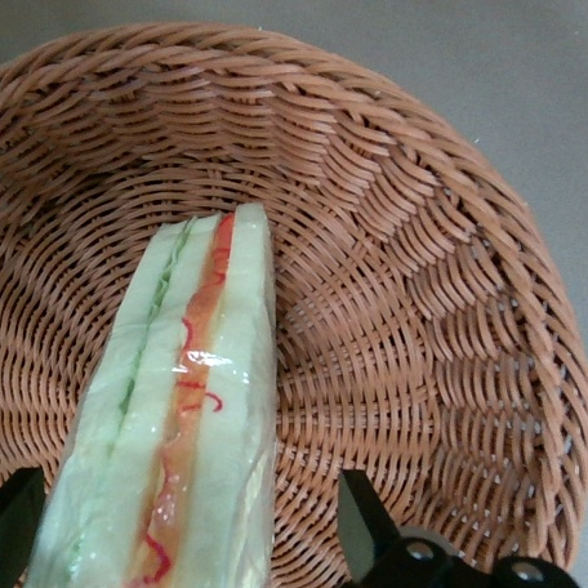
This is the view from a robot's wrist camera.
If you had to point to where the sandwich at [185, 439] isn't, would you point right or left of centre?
right
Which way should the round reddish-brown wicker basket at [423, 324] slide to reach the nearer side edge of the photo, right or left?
right
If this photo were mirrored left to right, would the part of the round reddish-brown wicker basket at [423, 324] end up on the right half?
no
